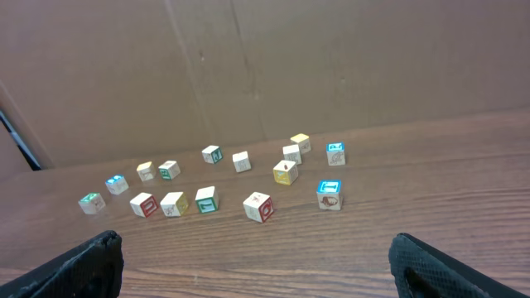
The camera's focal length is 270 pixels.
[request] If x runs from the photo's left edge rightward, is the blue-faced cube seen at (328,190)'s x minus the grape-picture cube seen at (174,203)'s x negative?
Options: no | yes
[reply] no
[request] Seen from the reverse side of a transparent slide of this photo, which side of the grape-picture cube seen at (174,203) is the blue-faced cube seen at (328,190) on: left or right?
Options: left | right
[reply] left
